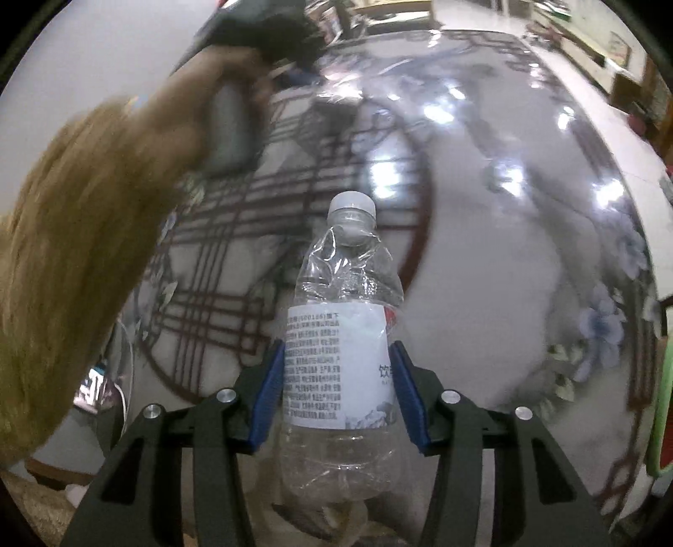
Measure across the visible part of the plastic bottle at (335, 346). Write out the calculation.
Real size: about 4.3 cm
Opposite edges: (286, 346), (387, 347)
Size in pixels = sqrt((387 - 286)^2 + (347 - 346)^2) = 101 px
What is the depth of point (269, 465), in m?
0.16
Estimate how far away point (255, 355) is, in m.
0.20
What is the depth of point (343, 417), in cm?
8.8
